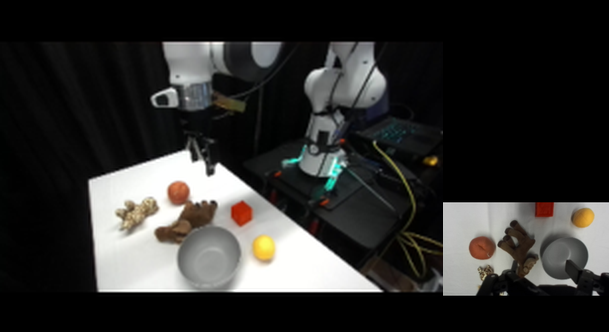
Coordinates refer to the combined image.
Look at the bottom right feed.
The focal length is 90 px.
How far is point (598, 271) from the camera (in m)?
0.434
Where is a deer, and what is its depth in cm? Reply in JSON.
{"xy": [518, 245], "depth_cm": 34.8}
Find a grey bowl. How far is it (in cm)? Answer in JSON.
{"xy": [563, 255], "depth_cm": 40.0}
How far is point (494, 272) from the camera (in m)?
0.428
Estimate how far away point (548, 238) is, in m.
0.382
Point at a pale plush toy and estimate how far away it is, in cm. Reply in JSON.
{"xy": [485, 271], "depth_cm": 40.4}
